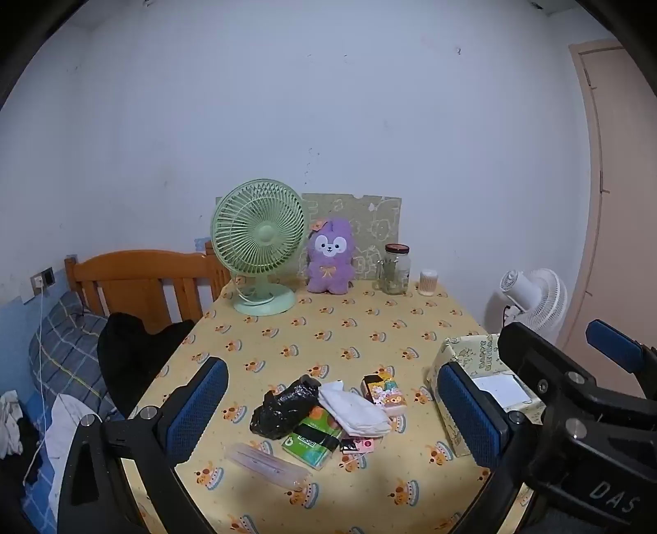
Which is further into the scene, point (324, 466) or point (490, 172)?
point (490, 172)
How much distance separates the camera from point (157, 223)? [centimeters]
72.6 centimeters
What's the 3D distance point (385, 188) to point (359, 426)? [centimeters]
68.1 centimeters
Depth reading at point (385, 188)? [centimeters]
73.5 centimeters
